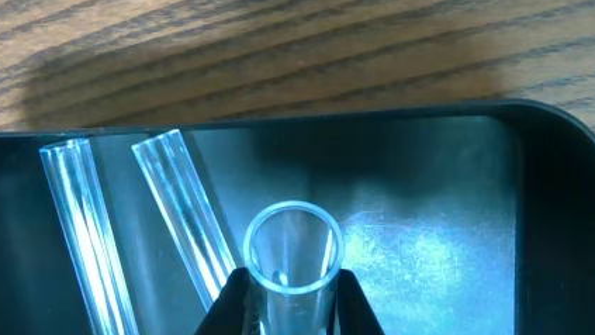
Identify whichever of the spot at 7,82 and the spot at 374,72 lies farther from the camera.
spot at 7,82

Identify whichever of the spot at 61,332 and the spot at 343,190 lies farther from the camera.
spot at 61,332

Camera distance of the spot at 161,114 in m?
0.164

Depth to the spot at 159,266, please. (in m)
0.180

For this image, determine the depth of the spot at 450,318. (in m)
0.159

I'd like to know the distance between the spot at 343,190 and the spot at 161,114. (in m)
0.070

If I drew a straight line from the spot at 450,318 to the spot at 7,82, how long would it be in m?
0.187

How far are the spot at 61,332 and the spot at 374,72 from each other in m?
0.154

